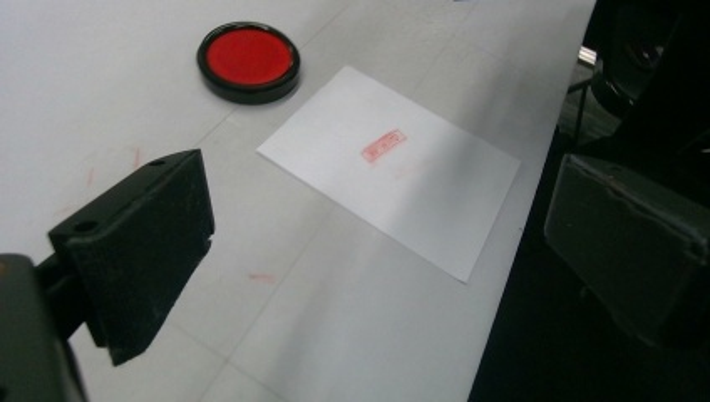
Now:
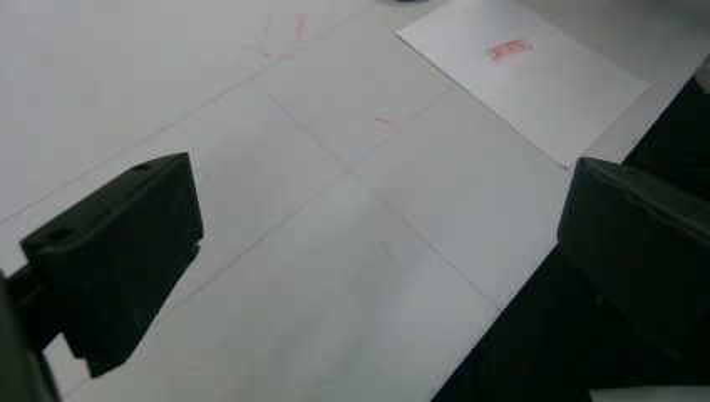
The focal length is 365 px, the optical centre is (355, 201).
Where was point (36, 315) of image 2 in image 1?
on the gripper
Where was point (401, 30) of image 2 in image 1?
[263, 146]
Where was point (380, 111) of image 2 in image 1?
[254, 264]
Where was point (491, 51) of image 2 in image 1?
[366, 151]
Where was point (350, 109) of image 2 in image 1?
[216, 271]
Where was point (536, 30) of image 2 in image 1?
[407, 117]
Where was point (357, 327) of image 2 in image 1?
out of view
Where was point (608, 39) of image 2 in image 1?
[476, 114]
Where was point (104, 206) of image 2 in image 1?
on the gripper
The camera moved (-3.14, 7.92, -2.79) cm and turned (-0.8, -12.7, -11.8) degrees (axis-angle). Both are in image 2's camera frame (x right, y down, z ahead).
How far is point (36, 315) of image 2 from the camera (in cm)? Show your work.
Same point in image 1: it moves with the camera, so can't triangulate
Depth by eye ≈ 5.2 cm
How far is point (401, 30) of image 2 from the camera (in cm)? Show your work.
Same point in image 1: (263, 146)
Lens distortion: small
With the camera's turn undone = (263, 146) rotated by (0.8, 12.7, 11.8) degrees = (358, 133)
Disparity in y = 133 - 30 = 103 px
Pixels from centre = 133 - 201 = -68 px
Depth = (focal length · move down - pixels from centre · move ahead) / disparity = (365 · 7.92 - (-68) · (-2.79)) / 103 = (2890.8 - 189.72) / 103 = 2701.08 / 103 = 26.2 cm
